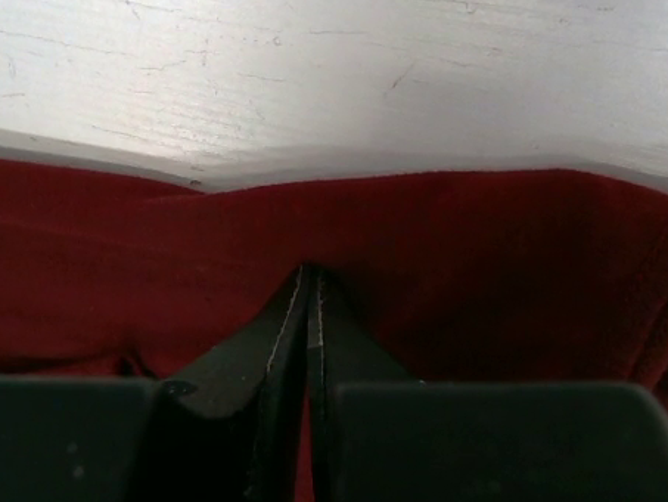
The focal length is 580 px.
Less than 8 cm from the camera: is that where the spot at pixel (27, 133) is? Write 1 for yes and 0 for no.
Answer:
0
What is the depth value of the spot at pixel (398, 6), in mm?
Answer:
roughly 113 mm
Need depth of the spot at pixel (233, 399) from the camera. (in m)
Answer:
roughly 0.069 m
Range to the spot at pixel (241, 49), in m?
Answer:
roughly 0.130 m
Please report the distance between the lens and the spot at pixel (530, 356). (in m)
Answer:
roughly 0.131 m
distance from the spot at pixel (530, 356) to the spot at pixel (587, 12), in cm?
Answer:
roughly 7.3 cm
